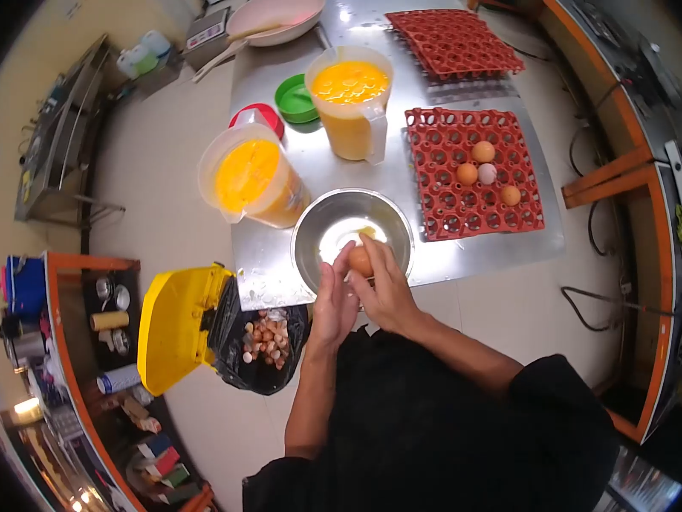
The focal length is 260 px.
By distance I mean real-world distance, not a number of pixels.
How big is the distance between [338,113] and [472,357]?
413 millimetres

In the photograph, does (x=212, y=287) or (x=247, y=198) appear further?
(x=212, y=287)

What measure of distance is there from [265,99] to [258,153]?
0.34 m

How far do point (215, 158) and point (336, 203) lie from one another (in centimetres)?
23.9

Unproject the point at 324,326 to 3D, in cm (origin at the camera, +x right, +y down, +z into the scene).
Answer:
(-2.2, 8.8, 32.5)

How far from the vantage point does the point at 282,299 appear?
54.0cm

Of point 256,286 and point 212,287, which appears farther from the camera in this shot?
point 212,287

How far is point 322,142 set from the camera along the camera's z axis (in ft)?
1.88

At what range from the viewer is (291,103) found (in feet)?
1.79

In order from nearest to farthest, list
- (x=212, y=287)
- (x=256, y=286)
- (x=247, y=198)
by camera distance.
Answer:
(x=247, y=198), (x=256, y=286), (x=212, y=287)

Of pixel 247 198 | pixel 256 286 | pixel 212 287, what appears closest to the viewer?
pixel 247 198

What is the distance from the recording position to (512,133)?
46.2cm

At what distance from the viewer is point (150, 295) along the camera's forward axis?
501 mm

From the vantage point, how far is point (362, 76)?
0.35m

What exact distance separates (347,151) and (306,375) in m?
0.42

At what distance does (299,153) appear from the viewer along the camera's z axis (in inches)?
21.74

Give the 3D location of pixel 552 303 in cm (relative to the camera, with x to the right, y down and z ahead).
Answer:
(120.6, 27.6, 112.9)

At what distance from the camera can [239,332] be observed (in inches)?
36.81

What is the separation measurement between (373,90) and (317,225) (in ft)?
0.86

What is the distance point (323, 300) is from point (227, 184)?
0.23 metres

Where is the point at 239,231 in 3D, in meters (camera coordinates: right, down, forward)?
(-0.225, -0.055, 0.551)

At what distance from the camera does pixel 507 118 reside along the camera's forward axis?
472 millimetres
